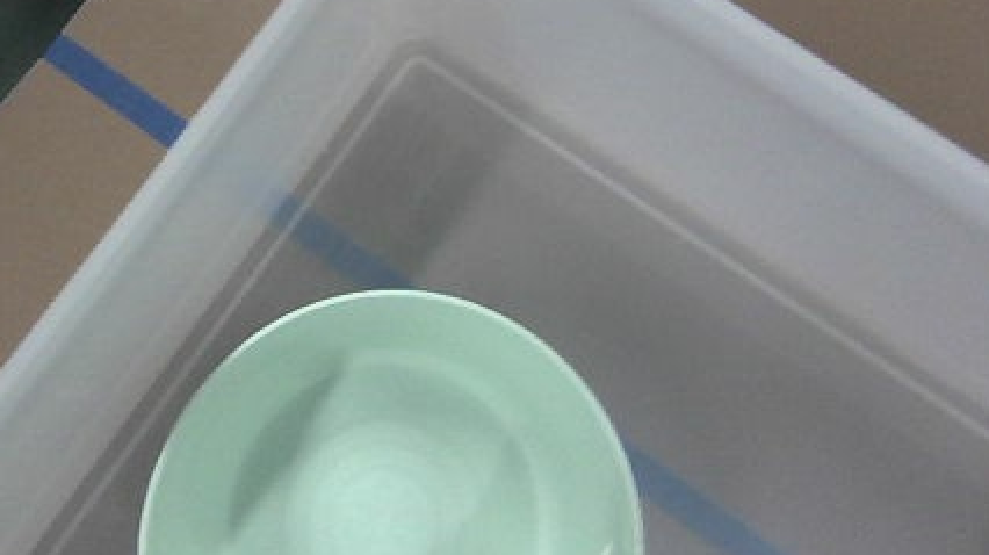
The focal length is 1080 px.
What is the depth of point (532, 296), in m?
0.317
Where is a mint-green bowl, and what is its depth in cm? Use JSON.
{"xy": [391, 493], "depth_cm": 30.2}
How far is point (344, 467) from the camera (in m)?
0.303
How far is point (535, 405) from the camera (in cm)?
29.0
